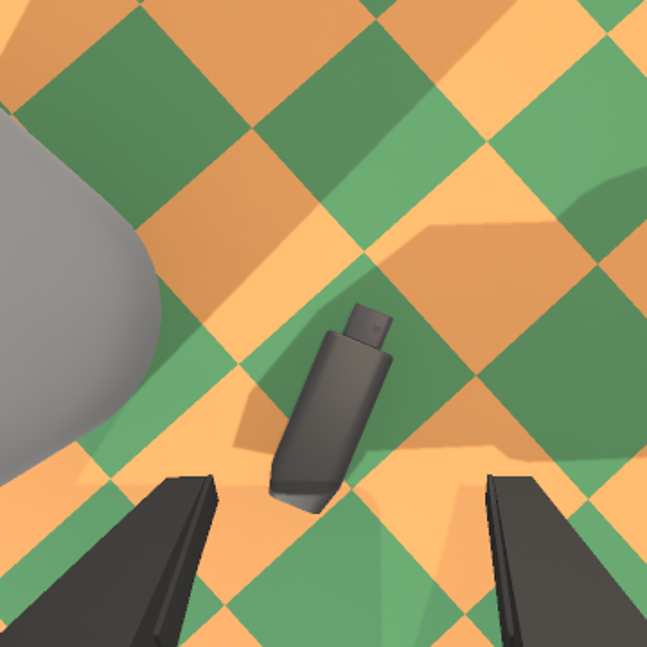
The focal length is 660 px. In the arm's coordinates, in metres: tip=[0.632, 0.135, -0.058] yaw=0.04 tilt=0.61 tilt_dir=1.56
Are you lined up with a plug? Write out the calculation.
Plug: at (331, 412)
Where the gripper would land, going straight down: (354, 473)
Gap right in the picture ≈ -0.004 m
Gap up in the picture ≈ 0.014 m
Picture right, in the arm's axes = (cos(yaw), sin(yaw)) = (cos(0.04), sin(0.04)) = (0.999, 0.040)
Picture up, in the arm's axes = (-sin(yaw), cos(yaw)) = (-0.040, 0.999)
Move = gap right * picture right + gap up * picture up = -0.004 * (0.999, 0.040) + 0.014 * (-0.040, 0.999) = (-0.005, 0.014) m
Target = tip + move = (0.632, 0.135) + (-0.005, 0.014) = (0.627, 0.149) m
Length of the move = sqrt((-0.005)^2 + 0.014^2) = 0.015 m
Lined up (within 0.02 m)? 0.015 < 0.02, so yes
